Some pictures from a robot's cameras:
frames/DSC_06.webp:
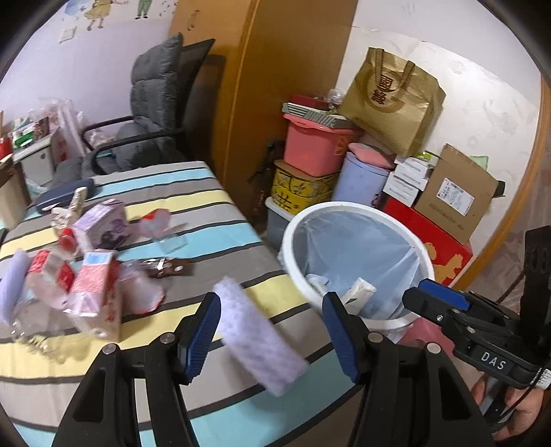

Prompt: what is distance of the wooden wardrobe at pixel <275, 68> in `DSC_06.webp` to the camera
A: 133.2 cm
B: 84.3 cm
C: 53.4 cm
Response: C

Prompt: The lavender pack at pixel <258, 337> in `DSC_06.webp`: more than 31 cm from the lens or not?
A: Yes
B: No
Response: B

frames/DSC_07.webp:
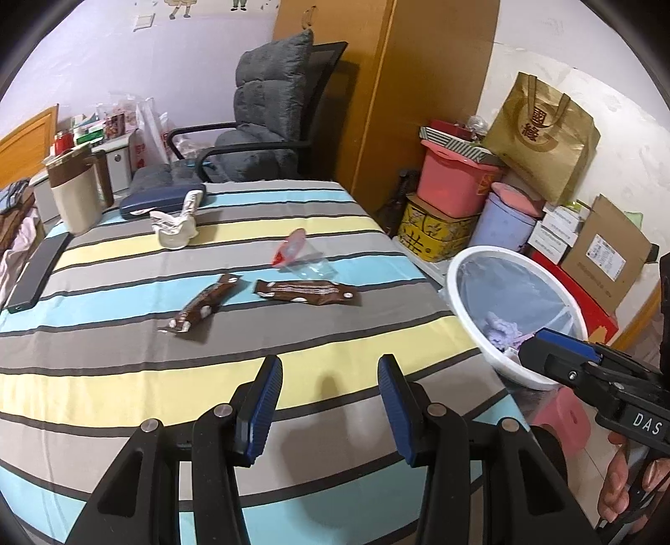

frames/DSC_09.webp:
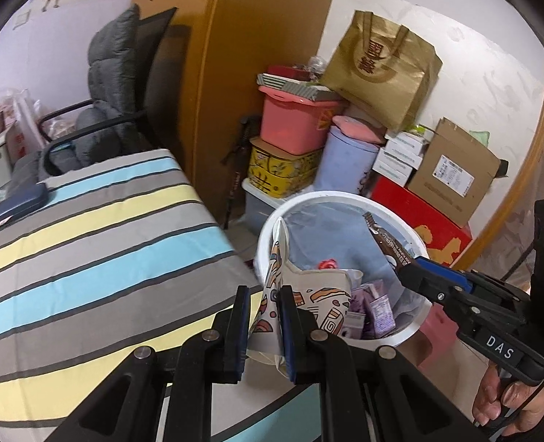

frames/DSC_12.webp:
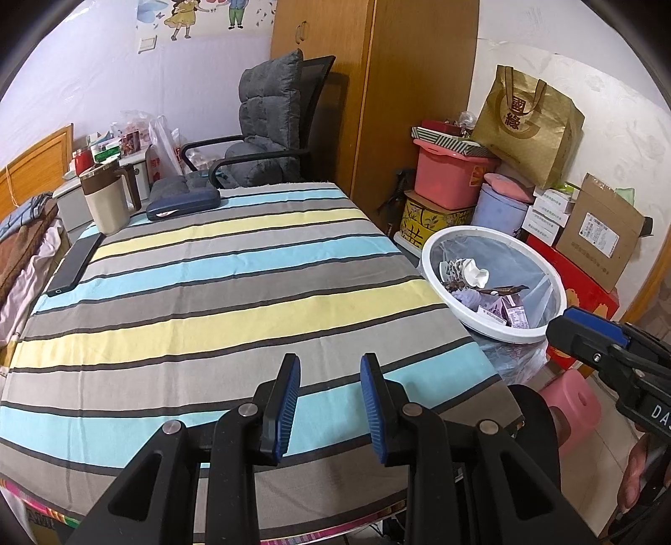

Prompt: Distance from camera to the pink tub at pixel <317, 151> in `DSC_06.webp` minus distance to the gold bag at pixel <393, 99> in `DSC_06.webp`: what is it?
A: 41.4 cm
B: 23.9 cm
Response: B

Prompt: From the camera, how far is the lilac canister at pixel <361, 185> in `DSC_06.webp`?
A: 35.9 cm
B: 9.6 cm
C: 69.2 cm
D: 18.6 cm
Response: C

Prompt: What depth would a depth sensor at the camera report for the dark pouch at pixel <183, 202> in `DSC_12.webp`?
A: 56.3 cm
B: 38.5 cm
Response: B

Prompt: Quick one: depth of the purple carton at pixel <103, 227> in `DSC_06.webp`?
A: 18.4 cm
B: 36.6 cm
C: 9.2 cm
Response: A

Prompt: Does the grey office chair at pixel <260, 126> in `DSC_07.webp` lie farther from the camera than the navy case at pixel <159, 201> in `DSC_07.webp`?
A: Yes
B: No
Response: A

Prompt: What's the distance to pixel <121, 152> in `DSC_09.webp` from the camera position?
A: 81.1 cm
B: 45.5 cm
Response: B

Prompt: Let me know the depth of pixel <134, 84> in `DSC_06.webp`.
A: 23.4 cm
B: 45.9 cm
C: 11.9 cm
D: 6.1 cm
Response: B

